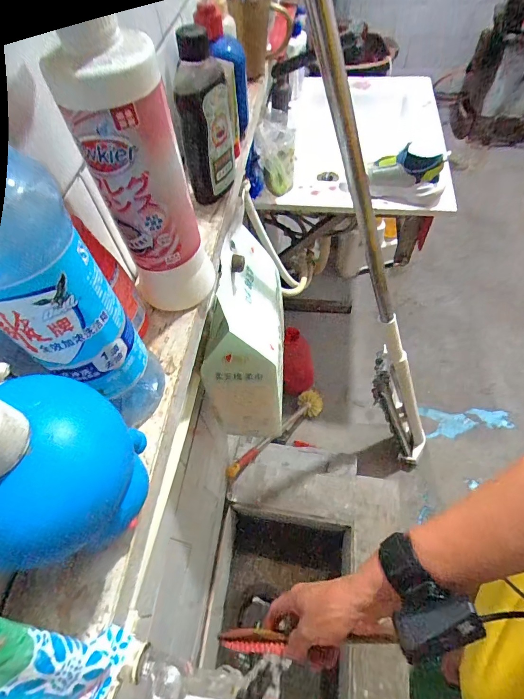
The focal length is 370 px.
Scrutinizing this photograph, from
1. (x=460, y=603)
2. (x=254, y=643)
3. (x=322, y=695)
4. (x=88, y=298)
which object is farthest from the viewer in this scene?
(x=322, y=695)

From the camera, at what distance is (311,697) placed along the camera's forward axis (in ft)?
2.41

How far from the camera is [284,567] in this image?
0.99m

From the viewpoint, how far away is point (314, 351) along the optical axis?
125.9 cm

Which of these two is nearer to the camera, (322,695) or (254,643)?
(254,643)

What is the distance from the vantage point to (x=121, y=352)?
23.1cm

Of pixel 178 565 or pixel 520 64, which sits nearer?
pixel 178 565

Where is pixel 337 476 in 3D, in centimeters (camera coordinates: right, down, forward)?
(19.4, 32.5, 95.1)

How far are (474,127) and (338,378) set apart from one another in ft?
6.12

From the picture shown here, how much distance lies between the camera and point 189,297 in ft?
1.10

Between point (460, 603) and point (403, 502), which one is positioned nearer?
point (460, 603)

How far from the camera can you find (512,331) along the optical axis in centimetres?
144.2

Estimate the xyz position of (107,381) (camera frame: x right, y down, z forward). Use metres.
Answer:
(-0.100, 0.021, 0.239)

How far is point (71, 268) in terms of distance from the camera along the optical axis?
178 mm

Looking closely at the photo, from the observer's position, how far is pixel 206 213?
1.338 feet

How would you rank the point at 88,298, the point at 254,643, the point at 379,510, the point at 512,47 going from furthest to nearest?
the point at 512,47
the point at 379,510
the point at 254,643
the point at 88,298

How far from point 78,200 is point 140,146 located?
4.16 inches

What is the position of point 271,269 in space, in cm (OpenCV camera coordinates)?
(1.5, -12.0, 55.8)

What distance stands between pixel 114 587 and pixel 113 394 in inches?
4.76

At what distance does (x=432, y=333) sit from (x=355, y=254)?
0.43 metres

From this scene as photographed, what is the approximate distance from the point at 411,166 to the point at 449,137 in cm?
166.9

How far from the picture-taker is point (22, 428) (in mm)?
144

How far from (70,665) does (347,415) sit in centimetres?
118.1
